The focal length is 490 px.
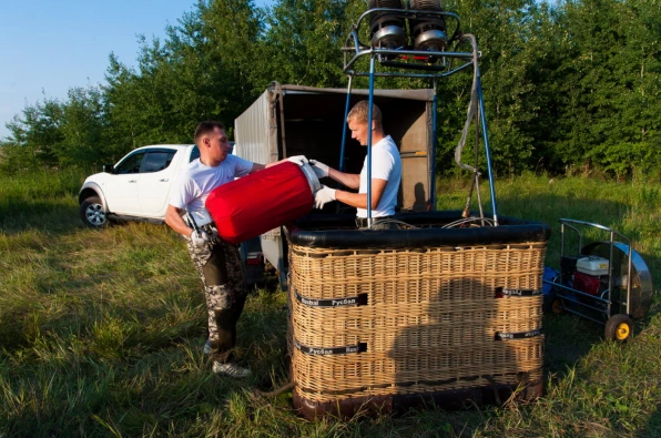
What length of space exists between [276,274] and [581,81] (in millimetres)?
16289

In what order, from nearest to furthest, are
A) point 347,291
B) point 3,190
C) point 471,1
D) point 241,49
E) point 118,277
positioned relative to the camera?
point 347,291 → point 118,277 → point 3,190 → point 471,1 → point 241,49

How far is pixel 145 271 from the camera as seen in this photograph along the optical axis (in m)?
6.44

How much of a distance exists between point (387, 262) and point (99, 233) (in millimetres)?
7828

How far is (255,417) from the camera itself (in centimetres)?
293

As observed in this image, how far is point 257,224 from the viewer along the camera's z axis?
2987 mm

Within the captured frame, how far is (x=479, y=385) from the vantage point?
3.06m

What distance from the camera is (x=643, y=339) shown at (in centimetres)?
423

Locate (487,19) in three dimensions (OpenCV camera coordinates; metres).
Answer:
(5.47, -6.96, 17.07)

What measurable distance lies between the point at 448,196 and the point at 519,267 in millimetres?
10085

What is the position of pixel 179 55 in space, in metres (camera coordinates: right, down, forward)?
(-5.86, -6.31, 19.06)

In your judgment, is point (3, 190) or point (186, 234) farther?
point (3, 190)

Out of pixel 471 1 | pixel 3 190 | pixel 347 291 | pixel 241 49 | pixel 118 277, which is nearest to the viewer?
pixel 347 291

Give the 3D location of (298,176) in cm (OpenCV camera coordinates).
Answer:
(-19, -26, 303)

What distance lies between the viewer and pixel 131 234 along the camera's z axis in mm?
8523

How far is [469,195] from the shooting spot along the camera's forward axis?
3669mm

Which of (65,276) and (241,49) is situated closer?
(65,276)

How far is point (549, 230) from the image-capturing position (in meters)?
2.99

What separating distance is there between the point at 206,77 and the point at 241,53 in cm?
359

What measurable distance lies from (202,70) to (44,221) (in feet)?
31.9

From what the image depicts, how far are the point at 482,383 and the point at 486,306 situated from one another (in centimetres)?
51

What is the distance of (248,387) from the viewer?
3.31m

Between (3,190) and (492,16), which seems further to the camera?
(492,16)
